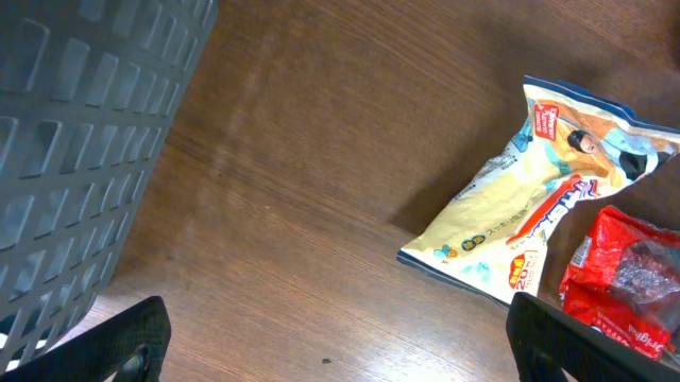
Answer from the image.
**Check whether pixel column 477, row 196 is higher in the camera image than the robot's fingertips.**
yes

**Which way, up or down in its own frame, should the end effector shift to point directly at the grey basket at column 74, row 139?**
up

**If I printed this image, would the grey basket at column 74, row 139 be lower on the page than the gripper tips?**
no

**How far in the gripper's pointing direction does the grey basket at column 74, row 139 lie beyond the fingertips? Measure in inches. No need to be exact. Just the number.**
3

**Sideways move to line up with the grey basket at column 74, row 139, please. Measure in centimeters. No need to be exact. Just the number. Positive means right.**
-13

